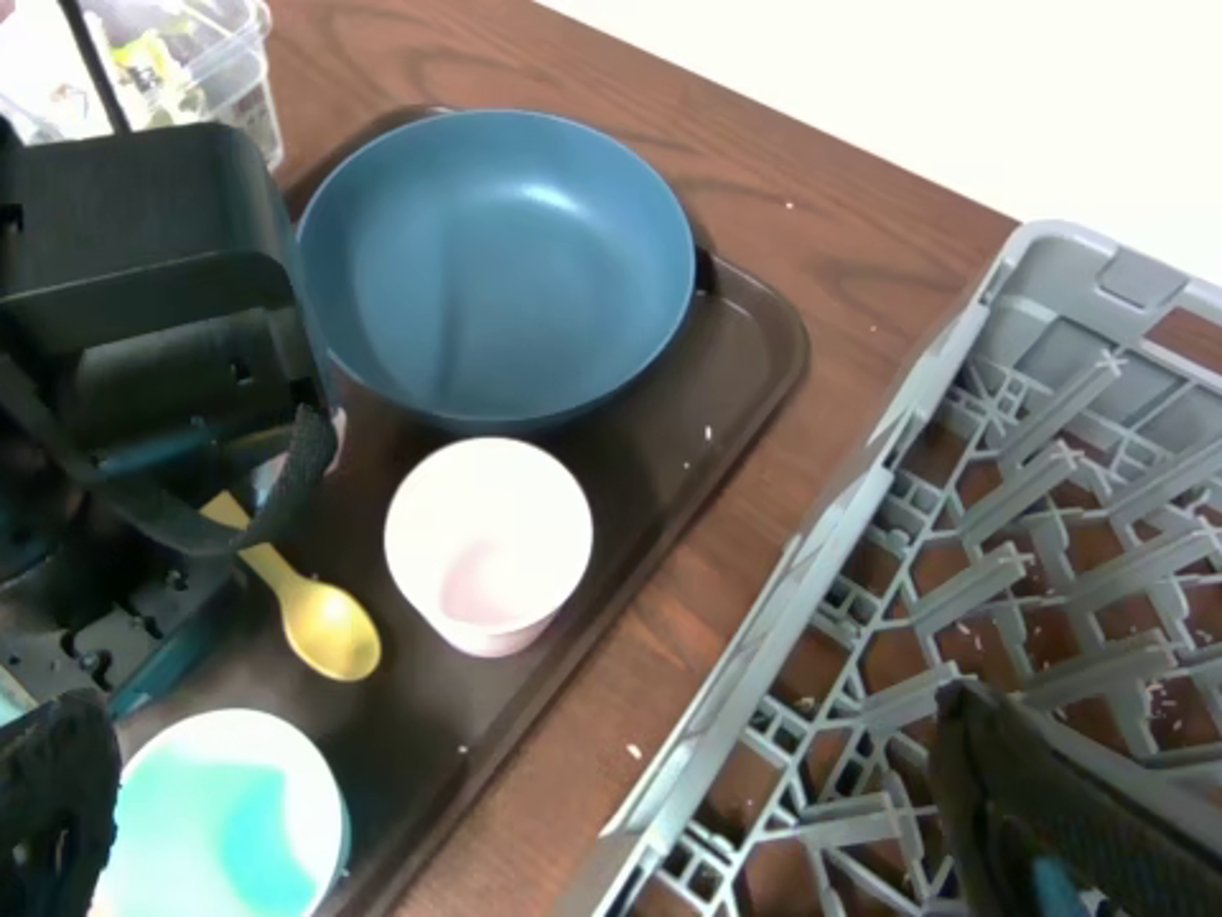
For a 1 inch opening, is the pinkish-white cup narrow enough? Return a boolean. False
camera to the pinkish-white cup distance pls Around 12.1 inches.
